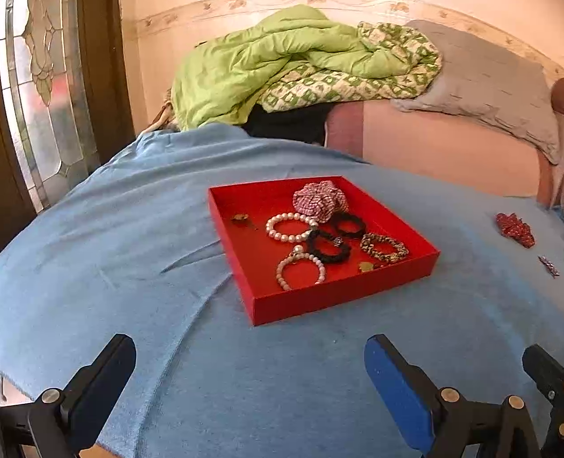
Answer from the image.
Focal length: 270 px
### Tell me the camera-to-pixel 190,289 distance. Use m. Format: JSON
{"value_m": 0.262}

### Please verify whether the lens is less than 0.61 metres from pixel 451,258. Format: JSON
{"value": true}

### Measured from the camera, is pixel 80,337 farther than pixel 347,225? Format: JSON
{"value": false}

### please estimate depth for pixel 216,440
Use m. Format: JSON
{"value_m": 0.143}

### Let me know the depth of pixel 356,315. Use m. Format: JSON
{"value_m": 0.248}

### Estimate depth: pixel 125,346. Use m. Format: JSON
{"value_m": 0.084}

